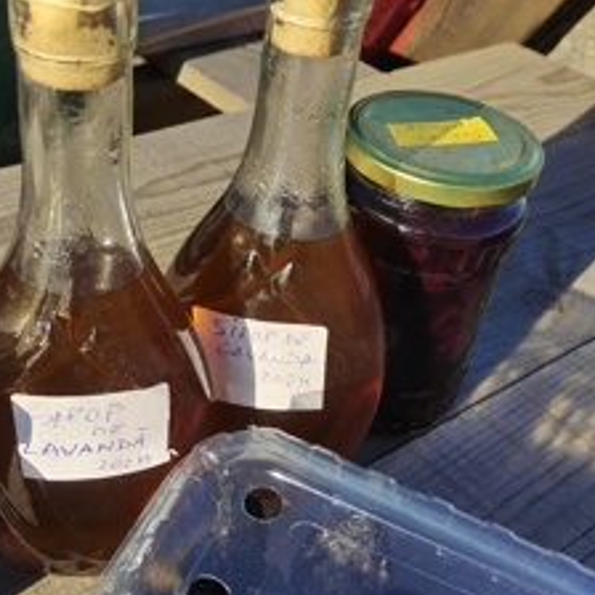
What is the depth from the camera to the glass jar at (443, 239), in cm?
38.8
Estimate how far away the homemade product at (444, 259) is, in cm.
38.8
